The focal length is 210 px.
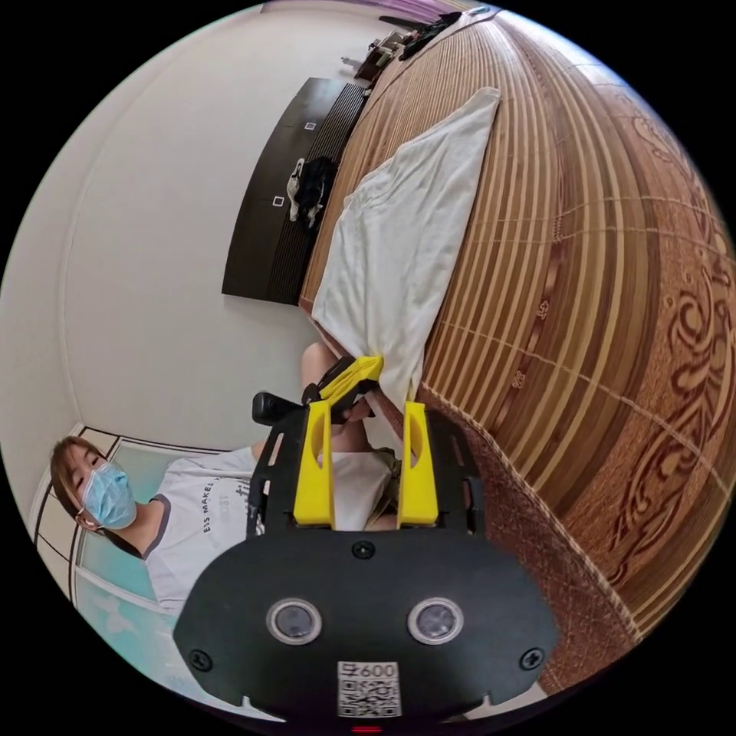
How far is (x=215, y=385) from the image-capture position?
1873mm

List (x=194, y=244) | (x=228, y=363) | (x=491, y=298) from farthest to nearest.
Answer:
(x=228, y=363) → (x=194, y=244) → (x=491, y=298)

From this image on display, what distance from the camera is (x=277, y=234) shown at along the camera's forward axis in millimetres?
1396

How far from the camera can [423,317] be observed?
0.791 ft

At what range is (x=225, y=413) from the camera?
203.5cm

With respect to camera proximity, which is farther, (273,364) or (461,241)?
(273,364)

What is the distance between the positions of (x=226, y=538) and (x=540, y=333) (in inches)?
28.76

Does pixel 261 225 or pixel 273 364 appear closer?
pixel 261 225

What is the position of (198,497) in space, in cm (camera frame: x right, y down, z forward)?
(-53.3, 37.0, 49.7)

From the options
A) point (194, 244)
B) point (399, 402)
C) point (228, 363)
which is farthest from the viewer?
point (228, 363)

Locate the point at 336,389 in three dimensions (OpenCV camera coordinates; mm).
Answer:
(-52, 16, 360)

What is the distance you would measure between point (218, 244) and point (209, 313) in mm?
616

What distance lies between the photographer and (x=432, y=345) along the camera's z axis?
25.0cm

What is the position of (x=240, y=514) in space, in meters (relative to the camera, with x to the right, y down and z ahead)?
(-0.356, 0.377, 0.472)

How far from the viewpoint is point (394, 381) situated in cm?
28.6

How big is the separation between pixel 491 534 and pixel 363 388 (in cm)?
27.8

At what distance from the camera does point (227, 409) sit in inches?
79.71

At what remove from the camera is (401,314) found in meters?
0.28

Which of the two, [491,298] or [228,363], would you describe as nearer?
[491,298]

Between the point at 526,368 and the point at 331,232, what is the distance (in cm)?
95.5

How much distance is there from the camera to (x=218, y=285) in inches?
59.48

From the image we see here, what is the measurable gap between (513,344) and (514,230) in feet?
0.37

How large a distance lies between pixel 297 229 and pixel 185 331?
1.36 metres
